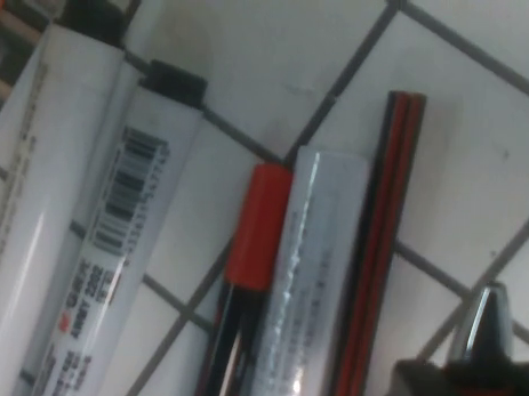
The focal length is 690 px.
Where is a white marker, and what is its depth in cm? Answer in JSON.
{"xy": [158, 134], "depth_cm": 14.5}
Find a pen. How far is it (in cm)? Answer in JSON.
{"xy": [249, 271], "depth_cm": 14.9}
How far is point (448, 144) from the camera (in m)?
0.144
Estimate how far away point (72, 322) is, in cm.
15.6
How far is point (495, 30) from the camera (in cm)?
13.9
